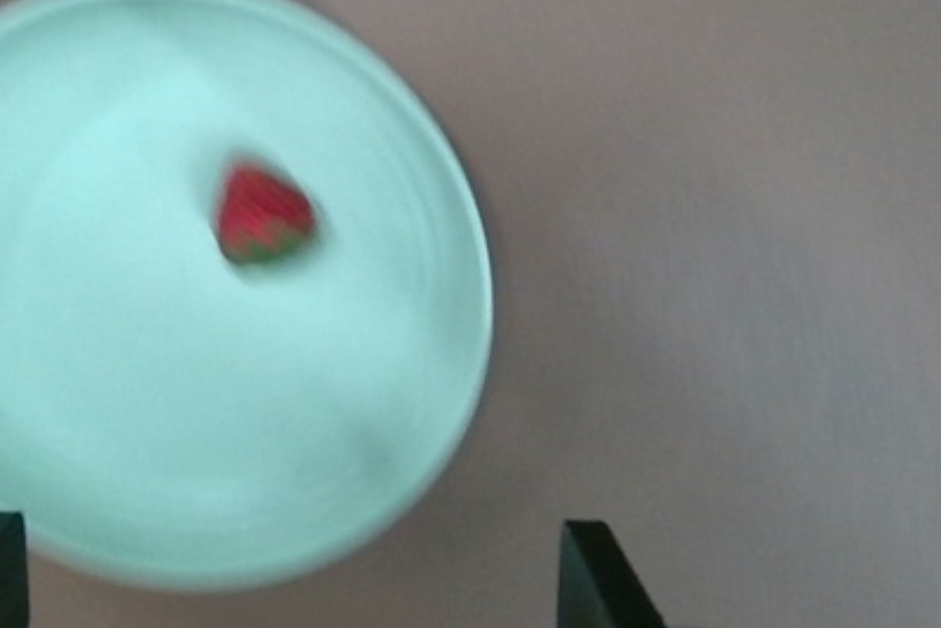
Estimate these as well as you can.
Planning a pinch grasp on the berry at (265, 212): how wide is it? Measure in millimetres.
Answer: 31
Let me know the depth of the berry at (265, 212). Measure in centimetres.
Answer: 28.1
